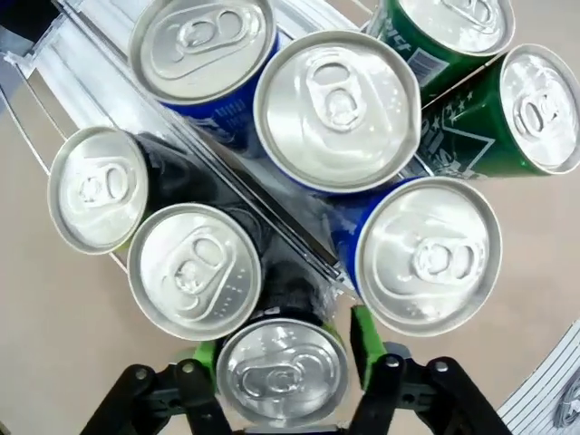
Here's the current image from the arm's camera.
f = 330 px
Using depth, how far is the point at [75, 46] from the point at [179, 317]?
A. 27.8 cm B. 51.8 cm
A
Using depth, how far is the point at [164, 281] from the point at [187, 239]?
2.0 cm.
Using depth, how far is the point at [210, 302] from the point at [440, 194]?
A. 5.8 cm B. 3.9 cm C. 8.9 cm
C
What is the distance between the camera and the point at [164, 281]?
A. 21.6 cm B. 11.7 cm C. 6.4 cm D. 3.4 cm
B
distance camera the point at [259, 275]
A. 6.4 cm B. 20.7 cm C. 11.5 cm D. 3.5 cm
C
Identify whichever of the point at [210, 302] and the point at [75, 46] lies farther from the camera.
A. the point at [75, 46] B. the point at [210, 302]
A
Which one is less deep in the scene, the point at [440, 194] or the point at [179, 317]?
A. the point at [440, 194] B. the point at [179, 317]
A
